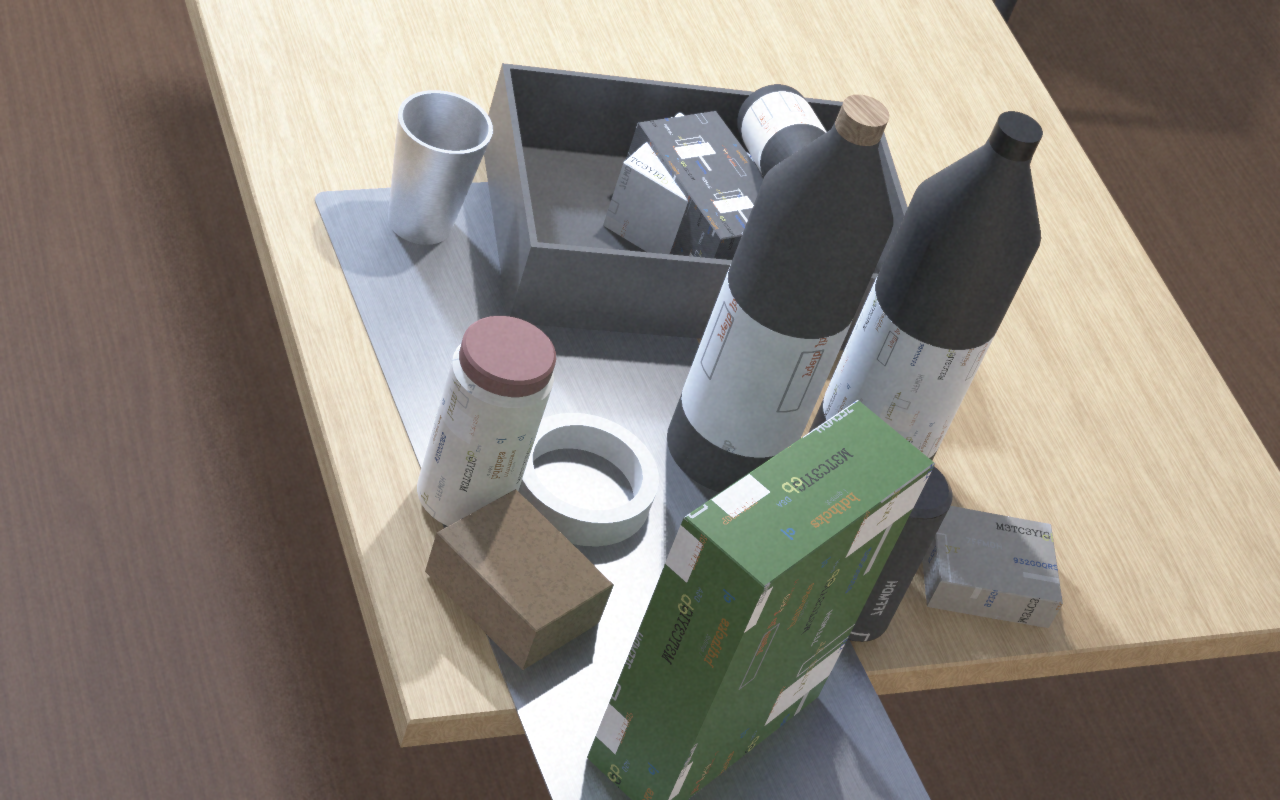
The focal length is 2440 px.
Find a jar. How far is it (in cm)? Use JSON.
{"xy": [486, 417], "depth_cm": 151.7}
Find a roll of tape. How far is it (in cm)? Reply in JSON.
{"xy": [609, 448], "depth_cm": 167.0}
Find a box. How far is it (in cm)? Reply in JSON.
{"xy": [993, 568], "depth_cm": 166.1}
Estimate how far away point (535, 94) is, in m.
1.85
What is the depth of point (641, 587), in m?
1.60
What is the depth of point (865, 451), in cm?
141.1
